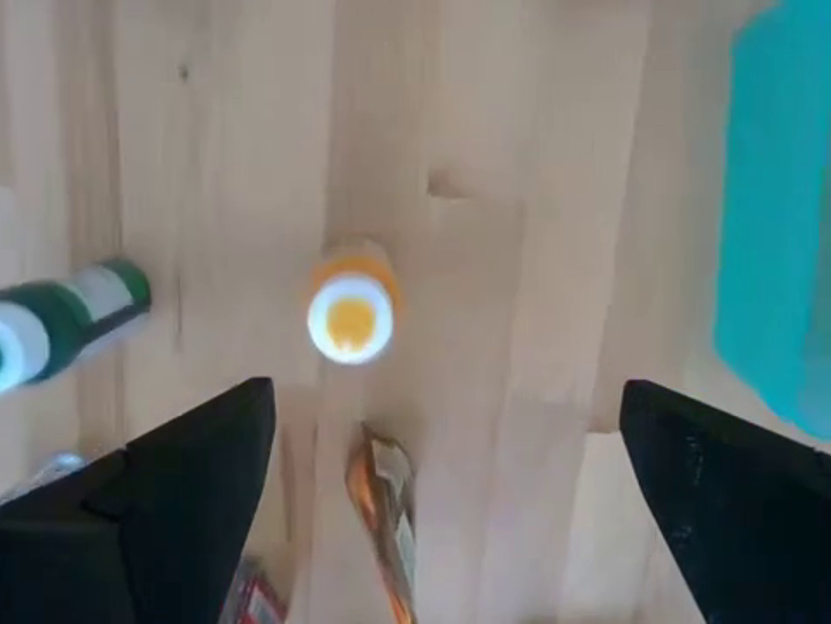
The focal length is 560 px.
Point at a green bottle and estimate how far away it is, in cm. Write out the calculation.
Position in the image: (40, 330)
Edges: (12, 286), (40, 382)
Size in pixels = √((40 − 12)² + (382 − 286)²) = 100 px
Physical size ≈ 3.5 cm
Depth = focal length × physical size / size in pixels = 560 × 3.5 / 100 = 19.6 cm
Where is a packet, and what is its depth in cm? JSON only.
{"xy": [383, 512], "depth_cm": 21.2}
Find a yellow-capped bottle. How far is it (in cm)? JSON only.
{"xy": [352, 316], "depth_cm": 17.2}
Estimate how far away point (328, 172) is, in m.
0.26
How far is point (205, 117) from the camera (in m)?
0.25
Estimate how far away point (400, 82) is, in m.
0.25
